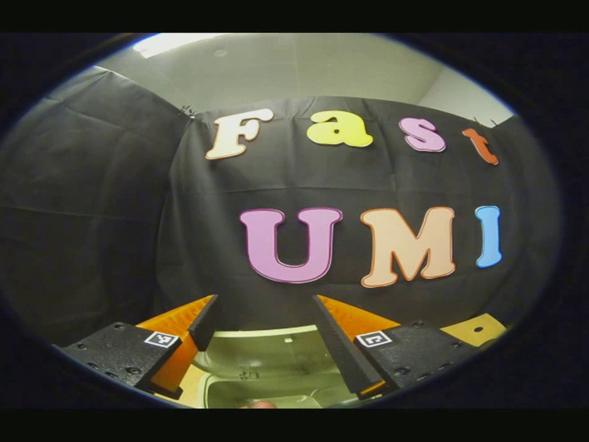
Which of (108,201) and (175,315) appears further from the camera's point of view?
(108,201)

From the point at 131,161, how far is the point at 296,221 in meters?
0.626

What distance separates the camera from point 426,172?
1.801ft

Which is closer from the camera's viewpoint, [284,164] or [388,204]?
[388,204]

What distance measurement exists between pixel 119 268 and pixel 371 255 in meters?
0.787

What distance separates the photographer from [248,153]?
0.665 m

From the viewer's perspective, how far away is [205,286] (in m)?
0.620

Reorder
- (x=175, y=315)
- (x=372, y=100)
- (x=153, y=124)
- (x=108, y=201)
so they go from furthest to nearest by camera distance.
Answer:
(x=372, y=100)
(x=153, y=124)
(x=108, y=201)
(x=175, y=315)

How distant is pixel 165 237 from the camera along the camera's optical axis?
0.606 meters

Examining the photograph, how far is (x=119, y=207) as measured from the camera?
0.426 m

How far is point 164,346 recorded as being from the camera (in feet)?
0.175

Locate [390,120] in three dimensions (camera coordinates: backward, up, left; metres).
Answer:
(-0.637, 0.469, -0.419)

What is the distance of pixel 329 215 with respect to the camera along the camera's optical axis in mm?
558

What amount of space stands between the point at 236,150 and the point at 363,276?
2.202 ft

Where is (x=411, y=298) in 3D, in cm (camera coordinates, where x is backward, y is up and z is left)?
(-50.9, -28.4, -40.0)

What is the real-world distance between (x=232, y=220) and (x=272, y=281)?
26.0cm

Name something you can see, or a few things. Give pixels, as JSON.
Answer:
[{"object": "garbage bin", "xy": [270, 394]}, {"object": "counter", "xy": [480, 328]}, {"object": "raised lid", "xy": [268, 345]}]

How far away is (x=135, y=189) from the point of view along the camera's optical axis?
493mm
